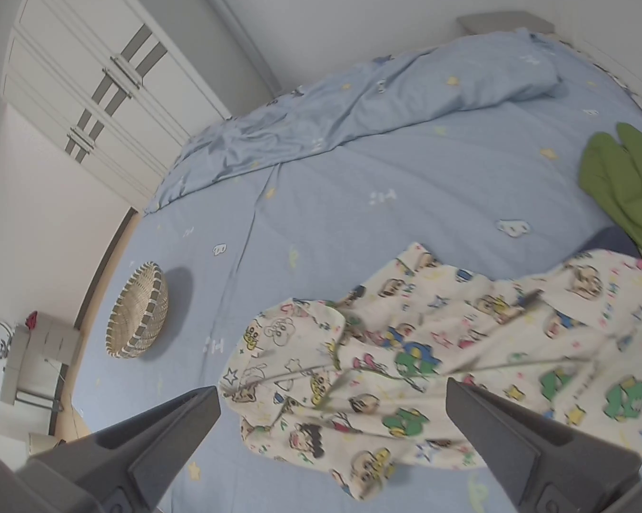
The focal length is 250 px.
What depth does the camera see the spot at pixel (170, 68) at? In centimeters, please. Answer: Looks like 91.0 centimeters.
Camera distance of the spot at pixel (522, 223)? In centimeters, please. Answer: The spot at pixel (522, 223) sits about 29.9 centimeters away.
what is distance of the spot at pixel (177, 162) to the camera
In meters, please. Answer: It's about 1.081 meters away.
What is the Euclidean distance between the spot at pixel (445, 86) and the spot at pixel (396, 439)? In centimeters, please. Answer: It's about 67.4 centimeters.
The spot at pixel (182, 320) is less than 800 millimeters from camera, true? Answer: Yes
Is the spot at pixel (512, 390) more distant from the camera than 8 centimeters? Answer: Yes
